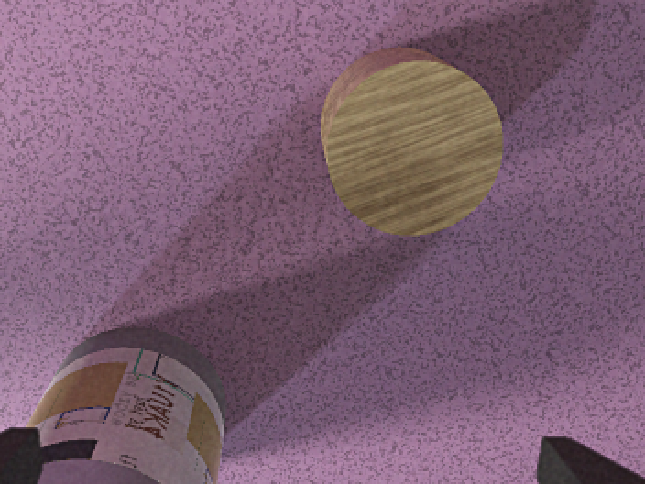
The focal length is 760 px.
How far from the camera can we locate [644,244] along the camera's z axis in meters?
0.25

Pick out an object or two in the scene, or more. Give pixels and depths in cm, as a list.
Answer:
- cylinder (409, 142): 19.7 cm

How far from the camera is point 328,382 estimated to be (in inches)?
10.23

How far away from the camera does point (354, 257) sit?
24.5 centimetres

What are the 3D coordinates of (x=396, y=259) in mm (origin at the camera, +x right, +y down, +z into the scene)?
(24, 6, 246)

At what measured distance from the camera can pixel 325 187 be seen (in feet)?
0.78

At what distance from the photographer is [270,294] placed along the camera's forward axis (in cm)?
24.8

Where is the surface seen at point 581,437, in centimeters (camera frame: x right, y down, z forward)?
(9.3, 7.0, 27.2)

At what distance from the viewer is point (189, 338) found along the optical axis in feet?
0.83

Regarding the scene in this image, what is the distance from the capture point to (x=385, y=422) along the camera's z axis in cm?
26.6

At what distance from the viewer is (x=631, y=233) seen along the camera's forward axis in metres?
0.25
